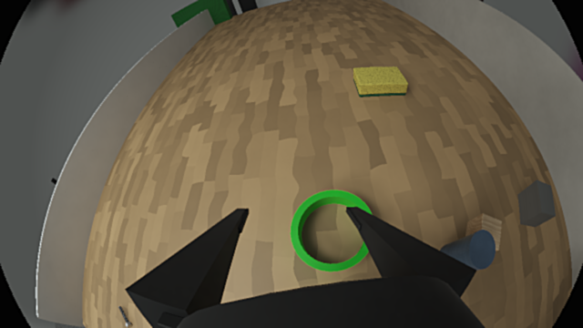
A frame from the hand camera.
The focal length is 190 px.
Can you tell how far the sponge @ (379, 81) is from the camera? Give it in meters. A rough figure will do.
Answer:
I'd say 0.29 meters.
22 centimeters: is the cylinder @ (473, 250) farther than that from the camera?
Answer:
No.
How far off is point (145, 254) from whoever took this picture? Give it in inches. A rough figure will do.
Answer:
I'd estimate 10 inches.
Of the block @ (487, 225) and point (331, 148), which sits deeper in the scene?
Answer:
I'd go with point (331, 148).
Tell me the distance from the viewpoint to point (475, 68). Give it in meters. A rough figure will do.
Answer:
Estimated at 0.31 meters.
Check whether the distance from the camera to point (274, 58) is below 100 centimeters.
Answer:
Yes.
